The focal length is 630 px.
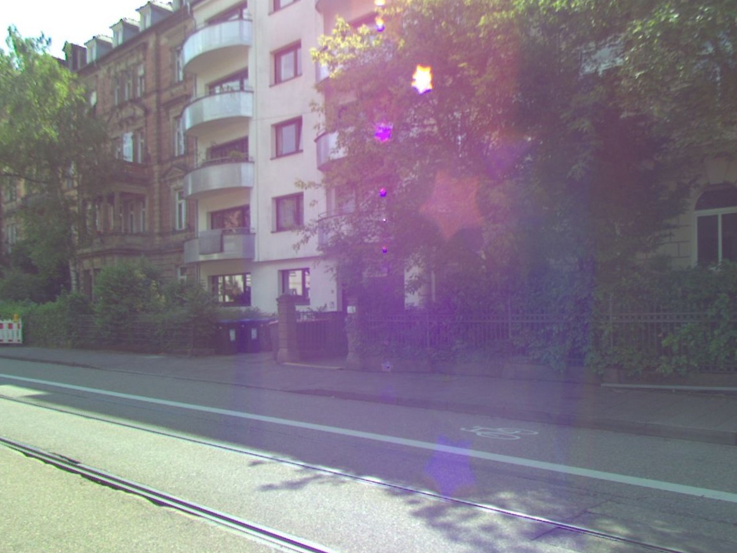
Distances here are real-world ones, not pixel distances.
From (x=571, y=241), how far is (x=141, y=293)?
16498mm

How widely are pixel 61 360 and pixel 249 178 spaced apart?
34.0 feet

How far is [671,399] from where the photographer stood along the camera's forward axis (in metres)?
9.43

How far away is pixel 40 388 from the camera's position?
12.8 metres

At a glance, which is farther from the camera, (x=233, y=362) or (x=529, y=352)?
(x=233, y=362)

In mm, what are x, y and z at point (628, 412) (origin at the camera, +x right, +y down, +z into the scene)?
(3513, 1784, 8429)

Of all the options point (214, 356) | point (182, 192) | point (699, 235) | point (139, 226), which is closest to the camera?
point (699, 235)

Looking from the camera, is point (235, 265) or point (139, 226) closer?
point (235, 265)

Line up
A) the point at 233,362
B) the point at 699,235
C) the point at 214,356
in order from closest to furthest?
the point at 699,235 → the point at 233,362 → the point at 214,356

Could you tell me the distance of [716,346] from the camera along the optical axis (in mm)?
9658

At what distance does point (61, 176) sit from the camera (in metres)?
30.6

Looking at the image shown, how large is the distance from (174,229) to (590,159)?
24924 mm

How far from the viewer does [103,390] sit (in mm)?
12545

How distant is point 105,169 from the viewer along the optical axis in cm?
3047

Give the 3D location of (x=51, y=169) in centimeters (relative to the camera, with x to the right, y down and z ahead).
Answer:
(-1430, -467, 2904)

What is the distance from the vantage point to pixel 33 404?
34.1ft

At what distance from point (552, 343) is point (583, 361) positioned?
709mm

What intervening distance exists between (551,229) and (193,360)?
11903mm

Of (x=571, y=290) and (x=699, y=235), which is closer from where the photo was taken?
(x=571, y=290)

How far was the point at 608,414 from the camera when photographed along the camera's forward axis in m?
8.34

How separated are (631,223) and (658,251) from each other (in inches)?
27.4

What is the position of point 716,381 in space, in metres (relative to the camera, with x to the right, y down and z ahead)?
(5.35, 1.58, 9.59)

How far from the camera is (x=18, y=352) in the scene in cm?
2522
